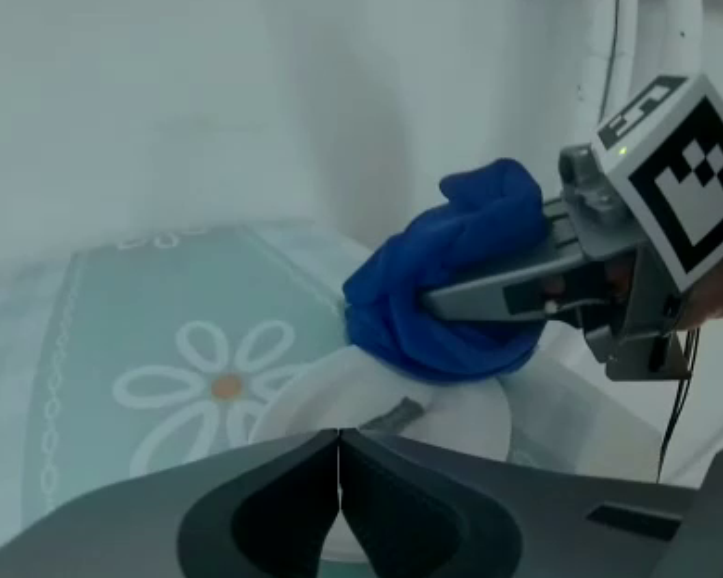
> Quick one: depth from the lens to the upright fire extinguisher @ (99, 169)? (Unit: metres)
Not found.
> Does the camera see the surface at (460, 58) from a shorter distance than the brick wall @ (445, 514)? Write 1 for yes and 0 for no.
Not in view.
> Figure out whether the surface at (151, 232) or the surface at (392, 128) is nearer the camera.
The surface at (151, 232).
